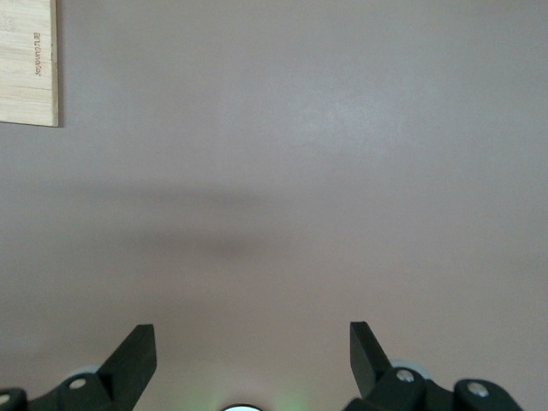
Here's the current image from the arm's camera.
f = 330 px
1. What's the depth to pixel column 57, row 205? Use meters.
Close to 0.629 m.
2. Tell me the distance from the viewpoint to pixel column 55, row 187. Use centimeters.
Its depth is about 62.3 cm.
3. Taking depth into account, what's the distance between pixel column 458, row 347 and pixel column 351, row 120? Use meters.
About 0.504 m.
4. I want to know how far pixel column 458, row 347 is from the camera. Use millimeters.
I'd say 666 mm.
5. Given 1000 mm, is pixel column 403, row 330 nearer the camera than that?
Yes
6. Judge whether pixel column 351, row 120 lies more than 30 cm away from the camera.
Yes
